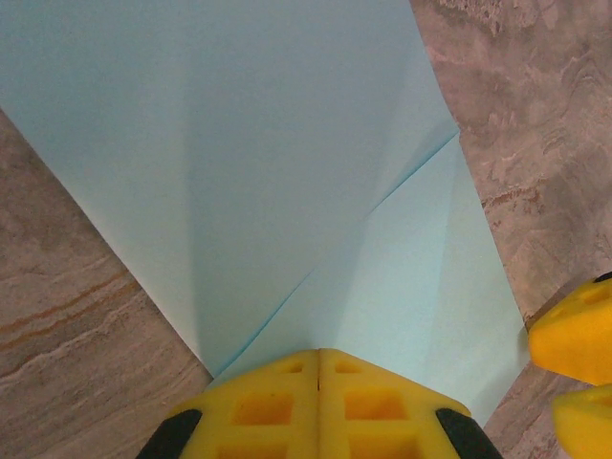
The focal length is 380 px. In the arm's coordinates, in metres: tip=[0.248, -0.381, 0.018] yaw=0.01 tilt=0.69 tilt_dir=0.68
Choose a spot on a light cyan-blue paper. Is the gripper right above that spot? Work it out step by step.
Light cyan-blue paper: pixel (230, 139)
Where the gripper would land: (311, 368)
Offset right in the picture ≈ -0.021 m
Offset up in the picture ≈ 0.055 m
Picture right, in the arm's axes = (cos(yaw), sin(yaw)) = (cos(0.01), sin(0.01)) = (1.000, 0.010)
Picture up, in the arm's axes = (-sin(yaw), cos(yaw)) = (-0.010, 1.000)
Move = offset right · picture right + offset up · picture up = -0.021 · (1.000, 0.010) + 0.055 · (-0.010, 1.000) = (-0.022, 0.055) m
Goal = tip + move = (0.248, -0.381) + (-0.022, 0.055) = (0.226, -0.326) m
Length of the move = √((-0.022)² + 0.055²) = 0.059 m
Lined up (within 0.02 m)? 0.059 ≥ 0.02, so no
